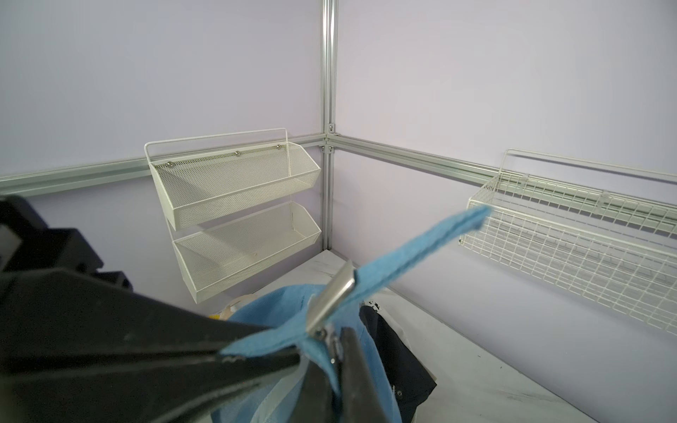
Query: How much distance lies between the crumpled dark cloth at (395, 366) and the spot at (579, 226), point to point (inches)? Round it.
Result: Approx. 15 in
Query: Guess how far the spot at (342, 78) is from the lens. Report lengths in inches. Round it.
Result: Approx. 27 in
Query: How far apart, point to point, are the spot at (145, 89) and the spot at (612, 189) (inches)? Round it.
Result: Approx. 31 in
Query: Please report the distance between the lens and the crumpled dark cloth at (395, 366). Report lengths in inches. Round it.
Result: Approx. 17 in
Query: From where this photo was taken, how far away is the spot at (612, 189) (inches)? Round it.
Result: Approx. 14 in
Query: The spot at (547, 364) or the spot at (579, 226): which one is nearer the camera?
Result: The spot at (579, 226)
Query: I want to know how far the spot at (260, 190) is from the camera. Report lengths in inches. Round it.
Result: Approx. 19 in
